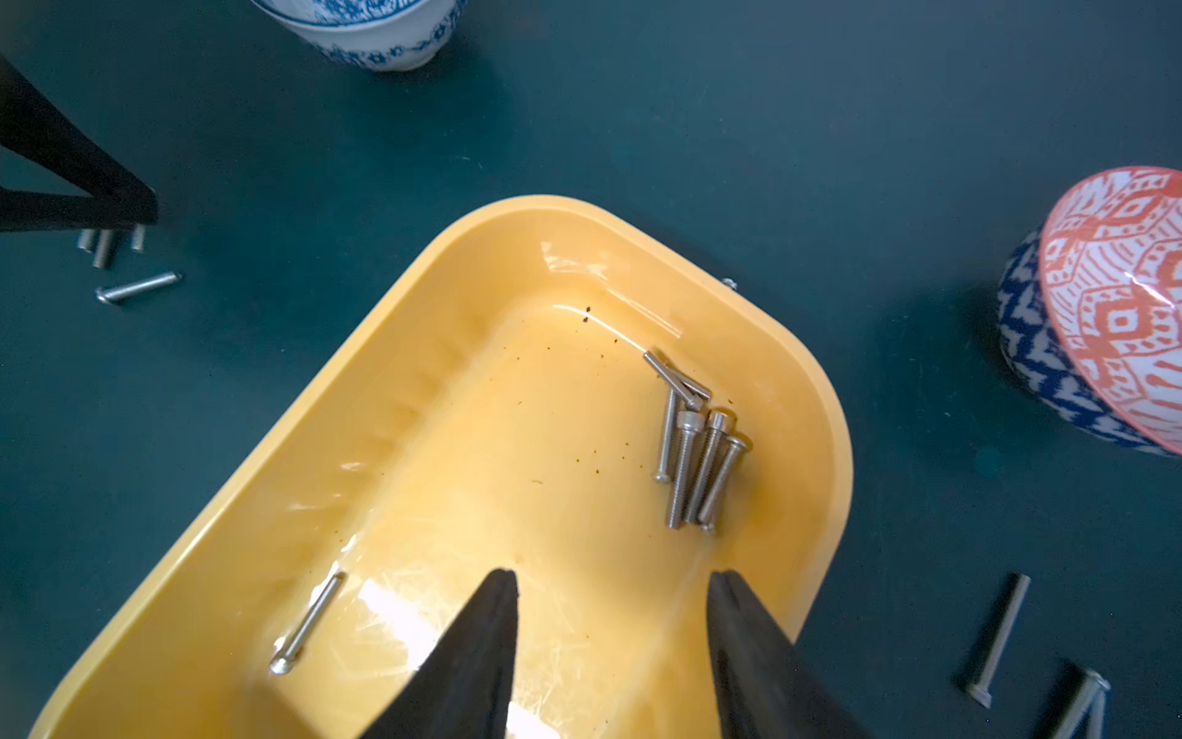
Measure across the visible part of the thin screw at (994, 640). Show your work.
True size ≈ 4.8 cm
Opposite edges: (976, 700), (1012, 588)
Size in pixels = √((1012 - 976)² + (700 - 588)²) = 118 px
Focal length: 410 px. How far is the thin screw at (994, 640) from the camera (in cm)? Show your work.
Depth = focal length × true size / size in pixels = 410 × 4.8 / 118 = 16.7 cm
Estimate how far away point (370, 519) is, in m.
0.189
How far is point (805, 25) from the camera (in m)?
0.280
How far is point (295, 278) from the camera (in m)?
0.220
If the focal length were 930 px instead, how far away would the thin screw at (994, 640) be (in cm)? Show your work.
Depth = focal length × true size / size in pixels = 930 × 4.8 / 118 = 37.8 cm
